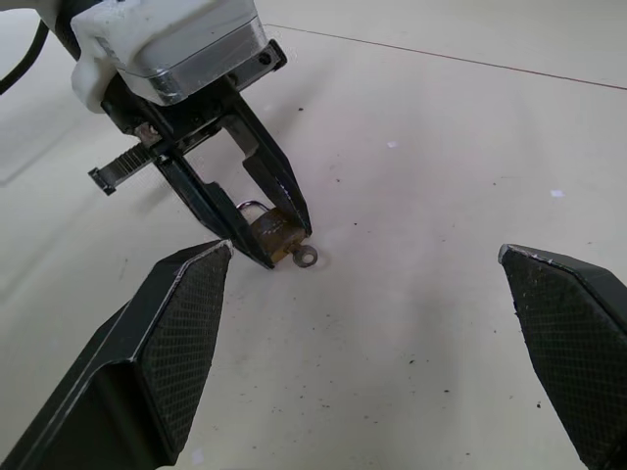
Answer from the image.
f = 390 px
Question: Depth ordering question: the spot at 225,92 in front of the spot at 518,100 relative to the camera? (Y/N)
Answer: Y

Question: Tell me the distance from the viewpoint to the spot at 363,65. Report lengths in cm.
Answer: 26.1 cm

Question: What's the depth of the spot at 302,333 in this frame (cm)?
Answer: 15.3 cm

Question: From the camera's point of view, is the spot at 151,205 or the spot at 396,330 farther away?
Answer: the spot at 151,205

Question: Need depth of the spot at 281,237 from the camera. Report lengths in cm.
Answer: 17.7 cm

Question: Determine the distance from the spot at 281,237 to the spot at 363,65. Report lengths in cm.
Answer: 15.2 cm

